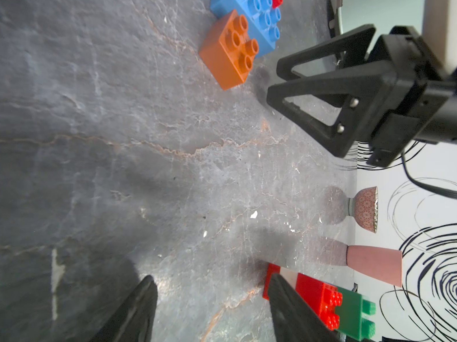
Tell me how much farther the gripper must advance to line up with the orange brick at (228, 51). [millimeters] No need to be exact. Number only. Answer: 78
Tell me how much farther the gripper must advance to line up with the blue brick at (266, 16). [millimeters] No need to be exact. Number only. Answer: 123
pointing at the orange brick at (228, 51): required horizontal and vertical move
[millimeters] No need to be exact. Answer: 11 right / 96 up
So is the blue brick at (266, 16) left of the fingers, or right of them? Answer: right
